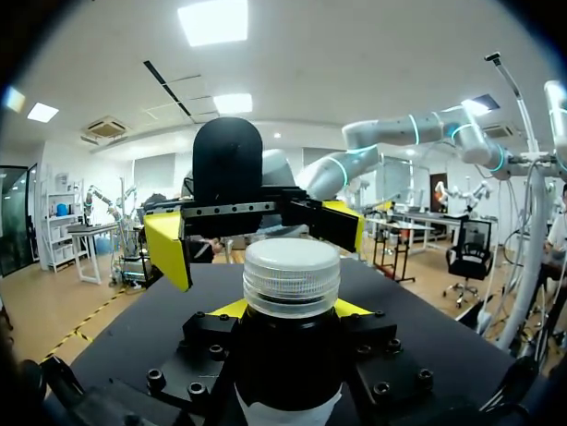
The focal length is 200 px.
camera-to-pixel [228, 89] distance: 2.307m
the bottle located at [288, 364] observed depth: 0.066m
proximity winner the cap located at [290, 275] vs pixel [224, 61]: The cap located at [290, 275]
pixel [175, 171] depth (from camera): 4.554m
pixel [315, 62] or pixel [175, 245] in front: Pixel [175, 245]
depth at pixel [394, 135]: 0.519m
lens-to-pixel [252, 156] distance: 0.169m
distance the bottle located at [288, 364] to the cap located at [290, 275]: 0.041m
